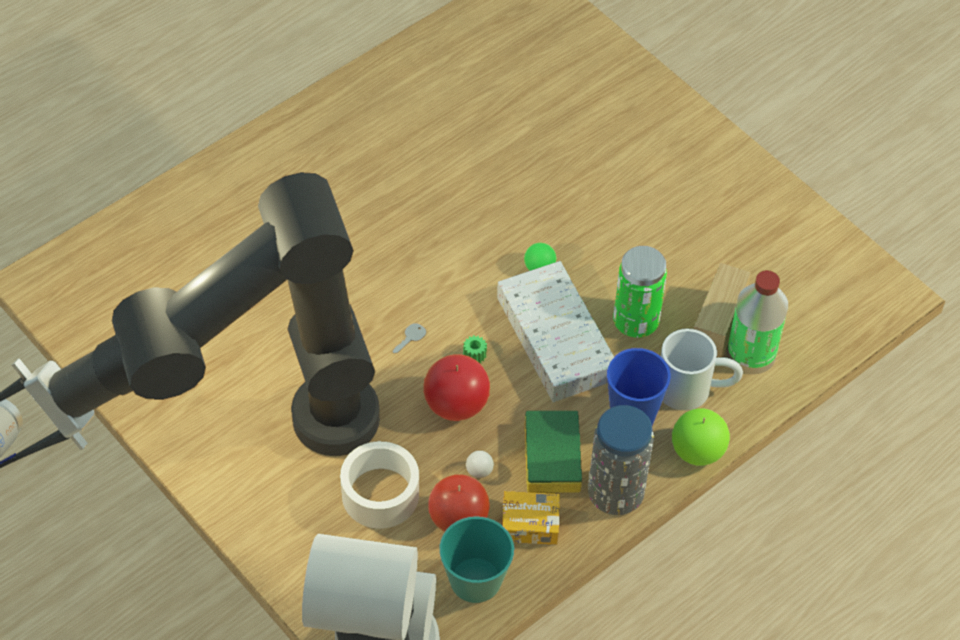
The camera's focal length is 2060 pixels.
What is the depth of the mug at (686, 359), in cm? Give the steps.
True size ≈ 9.0 cm
Opposite edges: (671, 334), (708, 394)
Size in pixels = √((708 - 671)² + (394 - 334)²) = 70 px
Distance from the camera = focal length × true size / size in pixels = 2060 × 9.0 / 70 = 264.9 cm
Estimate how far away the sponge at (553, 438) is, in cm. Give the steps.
True size ≈ 10.8 cm
Opposite edges: (553, 410), (553, 492)
Size in pixels = 492 - 410 = 82 px
Distance from the camera = focal length × true size / size in pixels = 2060 × 10.8 / 82 = 271.3 cm
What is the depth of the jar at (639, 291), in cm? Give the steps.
True size ≈ 6.0 cm
Opposite edges: (617, 288), (663, 295)
Size in pixels = √((663 - 617)² + (295 - 288)²) = 47 px
Distance from the camera = focal length × true size / size in pixels = 2060 × 6.0 / 47 = 263.0 cm
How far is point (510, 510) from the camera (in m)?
2.50
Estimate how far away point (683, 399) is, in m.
2.60
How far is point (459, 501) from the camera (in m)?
2.46
